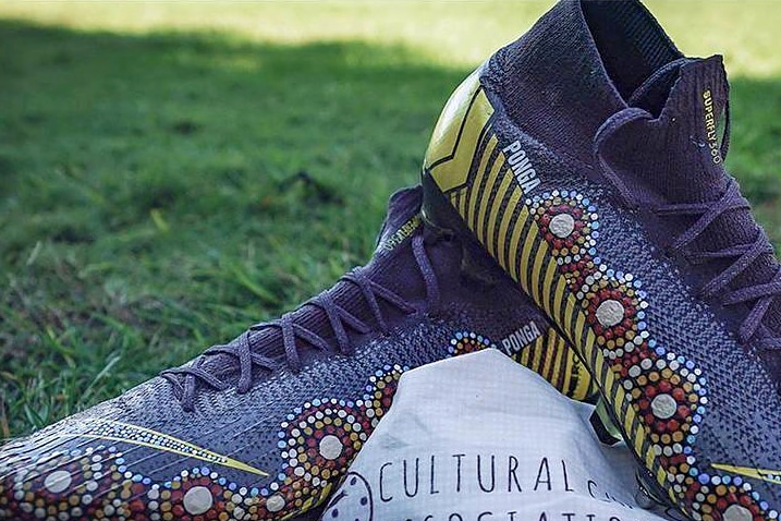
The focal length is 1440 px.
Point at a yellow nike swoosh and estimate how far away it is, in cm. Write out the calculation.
Position in the image: (154, 443)
Edges: (60, 432), (267, 473)
Size in the image = √((267 − 60)² + (473 − 432)²) = 211 px
Real size ≈ 8.0 cm
Depth = focal length × real size / size in the image = 1440 × 8.0 / 211 = 54.6 cm
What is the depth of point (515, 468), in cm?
54.0
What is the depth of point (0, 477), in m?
0.52
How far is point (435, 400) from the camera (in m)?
0.57
